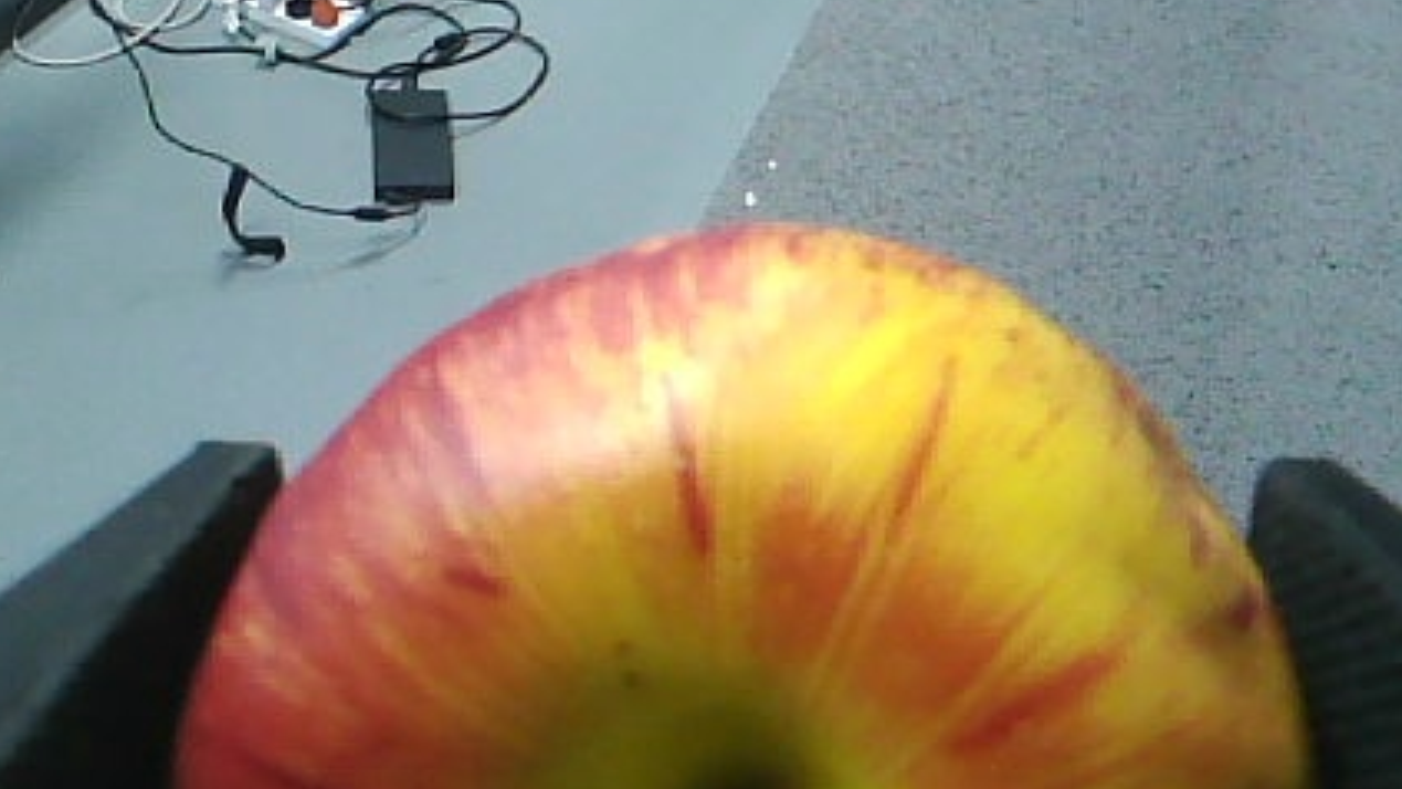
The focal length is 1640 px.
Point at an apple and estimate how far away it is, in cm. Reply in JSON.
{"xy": [744, 608], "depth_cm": 9.3}
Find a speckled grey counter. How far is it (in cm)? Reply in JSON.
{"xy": [1307, 81], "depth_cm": 96.2}
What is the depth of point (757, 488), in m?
0.094
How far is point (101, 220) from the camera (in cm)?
197.9
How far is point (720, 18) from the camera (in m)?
2.480
